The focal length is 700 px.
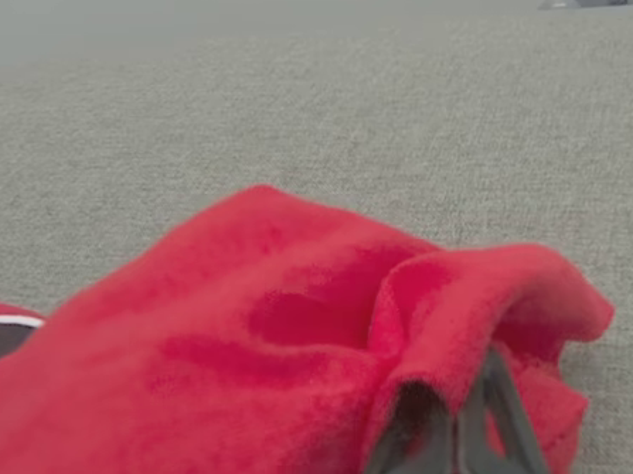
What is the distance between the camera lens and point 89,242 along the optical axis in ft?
0.760

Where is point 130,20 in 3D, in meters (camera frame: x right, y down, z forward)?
(-0.175, -0.207, 0.741)

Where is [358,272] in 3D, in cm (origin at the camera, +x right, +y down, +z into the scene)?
(0.7, 0.6, 11.0)

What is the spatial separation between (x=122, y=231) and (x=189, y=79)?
0.111 meters

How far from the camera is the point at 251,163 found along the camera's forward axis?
24.1 centimetres

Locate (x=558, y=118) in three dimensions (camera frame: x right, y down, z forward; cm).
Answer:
(7.4, -3.7, 21.1)

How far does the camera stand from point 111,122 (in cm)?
30.4

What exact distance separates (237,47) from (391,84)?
0.107 metres

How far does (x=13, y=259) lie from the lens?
0.238m

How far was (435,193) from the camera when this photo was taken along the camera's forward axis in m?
0.198

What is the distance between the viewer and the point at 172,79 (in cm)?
32.6

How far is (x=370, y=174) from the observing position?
0.704 ft

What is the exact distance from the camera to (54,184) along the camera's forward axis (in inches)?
10.68

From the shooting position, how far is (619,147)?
0.189m
